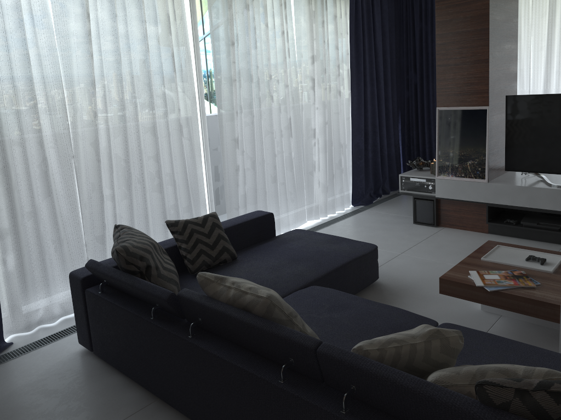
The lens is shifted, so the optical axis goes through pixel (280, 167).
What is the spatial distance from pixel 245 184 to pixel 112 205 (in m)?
1.31

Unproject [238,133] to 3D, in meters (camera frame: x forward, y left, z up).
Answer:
(4.45, 0.39, 0.31)

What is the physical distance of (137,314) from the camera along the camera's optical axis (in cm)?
241

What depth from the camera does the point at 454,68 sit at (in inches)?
179

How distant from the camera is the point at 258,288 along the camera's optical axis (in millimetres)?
2009

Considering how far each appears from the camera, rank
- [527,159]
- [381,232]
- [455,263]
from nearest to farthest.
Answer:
[455,263], [527,159], [381,232]

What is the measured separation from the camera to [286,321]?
1996mm

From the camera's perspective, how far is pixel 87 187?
349 cm

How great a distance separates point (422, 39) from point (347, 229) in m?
2.82

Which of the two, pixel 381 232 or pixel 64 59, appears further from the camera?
pixel 381 232

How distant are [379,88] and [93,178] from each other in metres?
3.82

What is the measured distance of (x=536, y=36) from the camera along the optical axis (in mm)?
5366

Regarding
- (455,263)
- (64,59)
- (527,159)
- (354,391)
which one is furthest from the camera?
(527,159)

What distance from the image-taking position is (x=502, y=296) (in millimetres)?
2609

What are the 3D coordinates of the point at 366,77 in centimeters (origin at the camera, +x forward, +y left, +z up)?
(586, -104, 109)

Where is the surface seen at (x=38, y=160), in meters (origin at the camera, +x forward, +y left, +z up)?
(3.19, 1.60, 0.04)

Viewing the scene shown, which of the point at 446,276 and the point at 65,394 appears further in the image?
the point at 446,276

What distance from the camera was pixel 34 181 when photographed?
3.21m

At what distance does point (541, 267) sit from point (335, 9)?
3500 mm

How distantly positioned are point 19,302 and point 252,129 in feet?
7.65

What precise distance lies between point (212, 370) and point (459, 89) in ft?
11.7

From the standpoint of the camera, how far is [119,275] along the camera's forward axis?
8.30 feet
